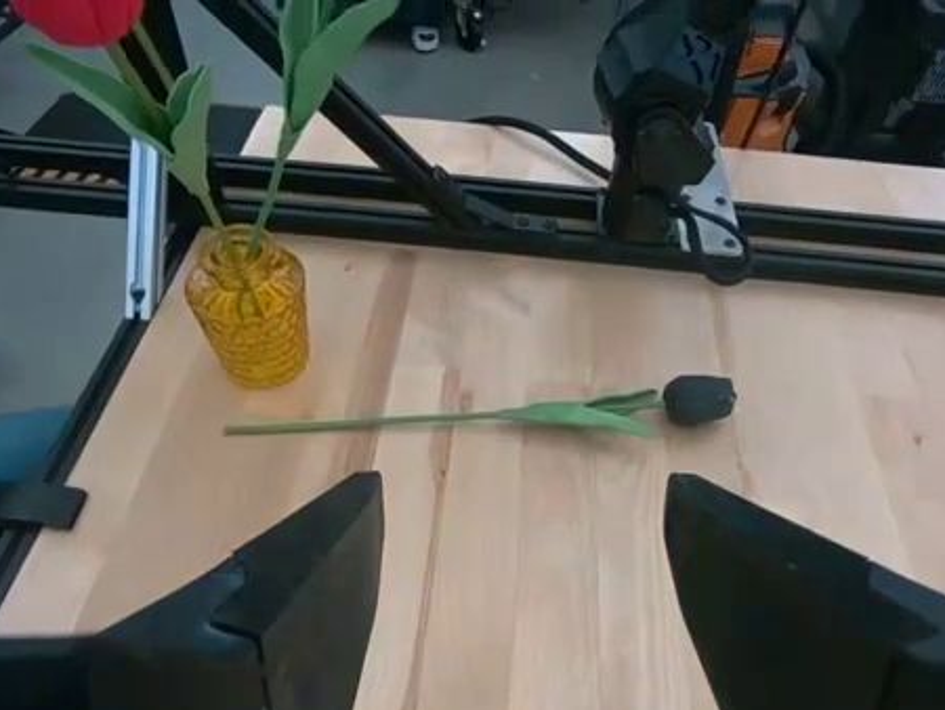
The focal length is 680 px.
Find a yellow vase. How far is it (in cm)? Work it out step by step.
Location: (244, 286)
Endpoints: (241, 227), (252, 388)
Span in the image = sqrt((252 - 241)^2 + (388 - 227)^2) = 161 px
Real span ≈ 10.7 cm
Depth = focal length * real span / span in the image = 680 * 10.7 / 161 = 45.2 cm
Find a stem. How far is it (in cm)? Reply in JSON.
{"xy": [309, 427], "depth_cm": 44.5}
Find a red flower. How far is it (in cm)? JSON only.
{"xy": [95, 32], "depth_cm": 19.9}
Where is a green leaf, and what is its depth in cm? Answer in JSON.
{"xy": [110, 95], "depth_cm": 24.2}
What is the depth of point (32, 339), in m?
1.531
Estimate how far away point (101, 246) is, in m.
1.738
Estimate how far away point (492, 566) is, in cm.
39.2
